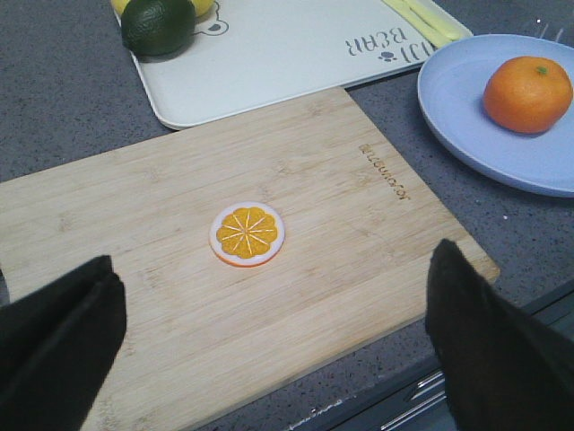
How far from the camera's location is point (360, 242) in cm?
33.6

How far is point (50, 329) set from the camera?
0.247 feet

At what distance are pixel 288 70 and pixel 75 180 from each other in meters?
0.249

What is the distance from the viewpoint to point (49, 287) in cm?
8.1

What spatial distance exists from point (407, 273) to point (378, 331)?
5.1 cm

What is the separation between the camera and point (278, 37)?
529mm

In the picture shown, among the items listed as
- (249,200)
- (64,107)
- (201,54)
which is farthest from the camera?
(201,54)

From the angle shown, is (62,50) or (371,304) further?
(62,50)

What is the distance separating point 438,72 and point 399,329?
28.7 cm

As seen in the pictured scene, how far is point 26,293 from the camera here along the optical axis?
302 millimetres

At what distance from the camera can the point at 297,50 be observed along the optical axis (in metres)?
0.512

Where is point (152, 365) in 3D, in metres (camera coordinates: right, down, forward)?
(-0.085, 0.105, 0.276)

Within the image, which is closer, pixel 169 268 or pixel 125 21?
pixel 169 268

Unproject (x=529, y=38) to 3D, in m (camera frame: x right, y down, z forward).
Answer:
(0.263, -0.171, 0.482)

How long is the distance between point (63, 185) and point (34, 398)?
0.327 m

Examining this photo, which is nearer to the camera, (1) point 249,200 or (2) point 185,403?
(2) point 185,403

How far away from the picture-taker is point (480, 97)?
1.488 feet

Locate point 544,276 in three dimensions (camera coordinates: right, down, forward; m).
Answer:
(0.194, 0.061, 0.335)

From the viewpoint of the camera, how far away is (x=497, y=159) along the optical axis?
0.398 m

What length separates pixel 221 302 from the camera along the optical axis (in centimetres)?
30.2

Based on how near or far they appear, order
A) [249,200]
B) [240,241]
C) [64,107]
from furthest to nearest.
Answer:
[64,107] > [249,200] > [240,241]

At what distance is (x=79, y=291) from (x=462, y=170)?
37.9 cm

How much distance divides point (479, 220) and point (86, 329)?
34.7 cm
